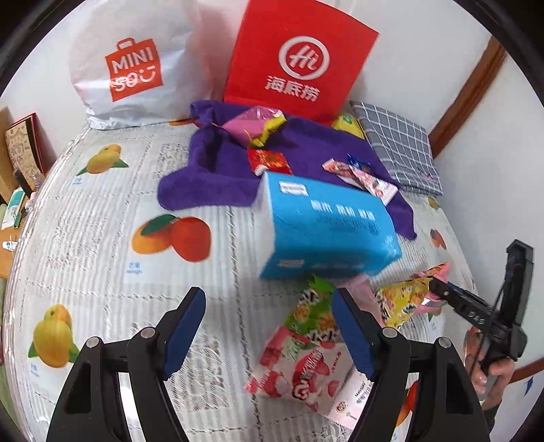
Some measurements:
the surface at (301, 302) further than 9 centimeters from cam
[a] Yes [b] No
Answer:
[a]
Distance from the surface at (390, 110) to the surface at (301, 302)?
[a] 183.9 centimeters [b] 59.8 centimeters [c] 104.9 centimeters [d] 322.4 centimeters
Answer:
[b]
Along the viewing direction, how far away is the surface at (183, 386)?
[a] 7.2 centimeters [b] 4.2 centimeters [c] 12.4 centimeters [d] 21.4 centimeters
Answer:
[c]
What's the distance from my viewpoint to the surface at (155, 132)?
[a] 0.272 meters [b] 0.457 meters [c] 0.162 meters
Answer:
[a]
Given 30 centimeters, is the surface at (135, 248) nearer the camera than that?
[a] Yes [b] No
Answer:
[a]
